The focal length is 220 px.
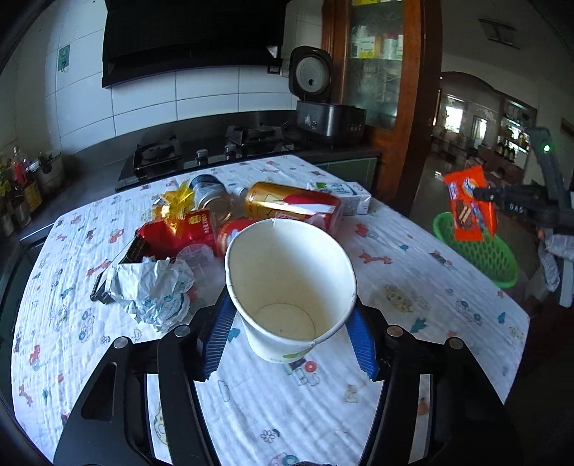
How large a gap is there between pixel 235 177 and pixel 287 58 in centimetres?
93.6

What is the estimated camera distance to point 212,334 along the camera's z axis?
2.84 inches

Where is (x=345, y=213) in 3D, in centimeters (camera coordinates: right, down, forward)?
(10.2, -3.2, 39.2)

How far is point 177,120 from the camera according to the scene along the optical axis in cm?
87.6

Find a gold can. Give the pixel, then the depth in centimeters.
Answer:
[287, 204], 30.9 centimeters

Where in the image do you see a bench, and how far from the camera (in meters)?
(423, 272), 0.279 meters

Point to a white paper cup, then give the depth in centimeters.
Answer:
(291, 283), 15.0 centimeters

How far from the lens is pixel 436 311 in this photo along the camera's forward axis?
221 mm

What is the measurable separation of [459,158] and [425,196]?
323.1cm

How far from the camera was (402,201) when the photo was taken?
1083 millimetres

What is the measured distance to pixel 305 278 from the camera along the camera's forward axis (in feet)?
0.472

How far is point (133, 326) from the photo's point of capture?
0.190 meters

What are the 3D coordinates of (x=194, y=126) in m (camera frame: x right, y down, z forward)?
(-0.461, -0.517, 0.930)

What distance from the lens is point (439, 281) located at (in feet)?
0.859

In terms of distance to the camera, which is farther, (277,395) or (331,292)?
(277,395)

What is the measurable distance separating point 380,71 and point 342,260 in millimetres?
1184

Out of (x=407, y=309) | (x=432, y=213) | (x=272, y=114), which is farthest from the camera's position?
(x=432, y=213)

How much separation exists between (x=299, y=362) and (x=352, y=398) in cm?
6.1

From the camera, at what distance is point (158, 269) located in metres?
0.162

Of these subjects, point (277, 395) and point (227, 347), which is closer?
point (277, 395)

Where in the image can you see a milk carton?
(344, 195)
